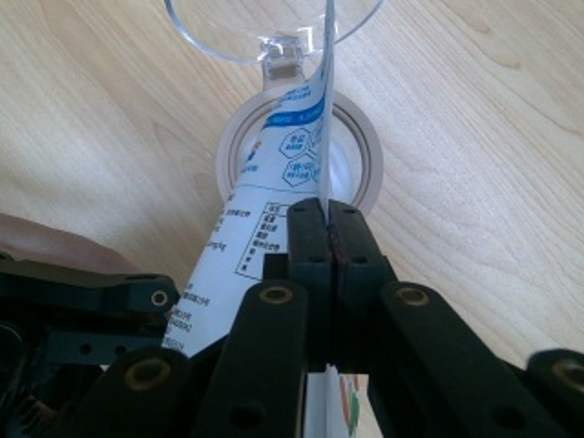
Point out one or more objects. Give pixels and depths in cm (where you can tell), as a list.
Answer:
- bag (285, 174): 14.0 cm
- clear cup (267, 28)
- table (522, 165): 28.2 cm

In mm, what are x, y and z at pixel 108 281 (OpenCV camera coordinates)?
(-52, 18, 111)

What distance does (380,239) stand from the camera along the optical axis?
0.915ft

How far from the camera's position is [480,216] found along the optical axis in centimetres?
28.0

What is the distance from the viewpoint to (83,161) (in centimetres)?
27.6

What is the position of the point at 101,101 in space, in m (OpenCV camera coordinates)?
(-0.134, -0.083, 0.277)

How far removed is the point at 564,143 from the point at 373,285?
10.92 inches

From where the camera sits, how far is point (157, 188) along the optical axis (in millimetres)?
276

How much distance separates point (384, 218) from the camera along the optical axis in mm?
279

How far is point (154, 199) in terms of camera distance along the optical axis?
0.905 feet

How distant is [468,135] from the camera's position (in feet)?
0.922

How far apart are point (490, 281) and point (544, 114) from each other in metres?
0.126

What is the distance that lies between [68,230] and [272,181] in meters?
0.202

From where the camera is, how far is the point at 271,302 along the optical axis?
7.2cm

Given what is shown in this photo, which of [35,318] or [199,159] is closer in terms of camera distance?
[35,318]

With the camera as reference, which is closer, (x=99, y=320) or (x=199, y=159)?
(x=99, y=320)

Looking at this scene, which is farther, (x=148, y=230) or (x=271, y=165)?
(x=148, y=230)

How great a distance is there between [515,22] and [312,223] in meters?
0.279
